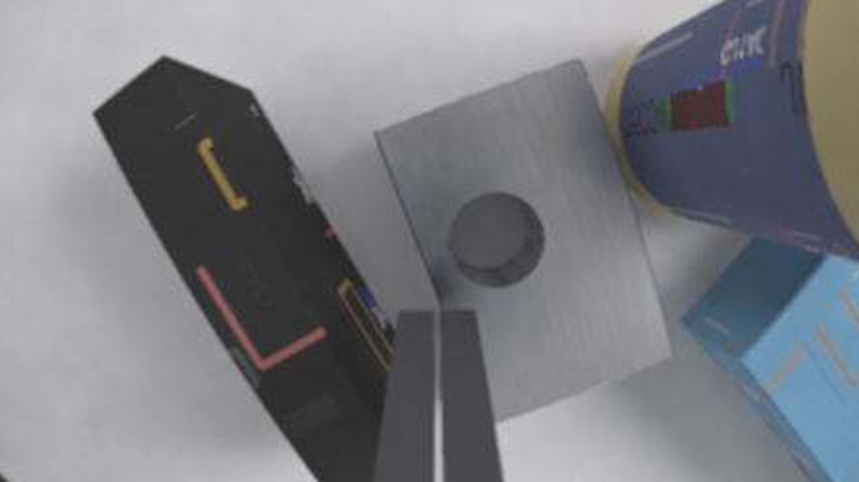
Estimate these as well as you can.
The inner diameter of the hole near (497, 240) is 1 in.
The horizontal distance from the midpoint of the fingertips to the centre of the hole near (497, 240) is 1 in.
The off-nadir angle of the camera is 7 degrees.
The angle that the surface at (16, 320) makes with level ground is 0 degrees.
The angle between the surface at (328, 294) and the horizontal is 90 degrees.
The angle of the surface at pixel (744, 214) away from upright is 0 degrees.
